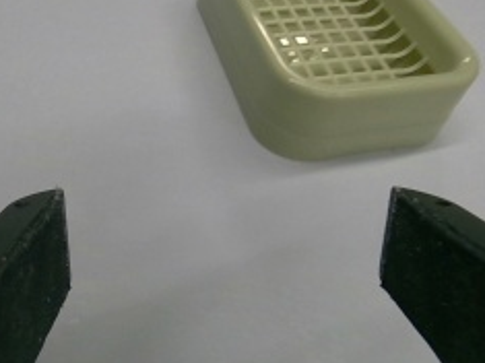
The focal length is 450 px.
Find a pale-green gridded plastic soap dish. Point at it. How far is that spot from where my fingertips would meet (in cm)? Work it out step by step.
Where the fingertips would meet: at (217, 219), depth ~ 11.4 cm
Pale-green gridded plastic soap dish: at (347, 60), depth ~ 18.9 cm
Forward = object depth - fingertip depth = 18.9 - 11.4 = 7.5 cm
Right of the fingertips ~ 6.2 cm
Down from the fingertips ~ -6.2 cm
Distance = sqrt(forward**2 + right**2 + down**2) = sqrt(7.5**2 + 6.2**2 + (-6.2)**2) = 11.5 cm
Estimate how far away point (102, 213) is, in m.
0.156
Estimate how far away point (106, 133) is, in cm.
17.9
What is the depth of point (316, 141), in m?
0.169
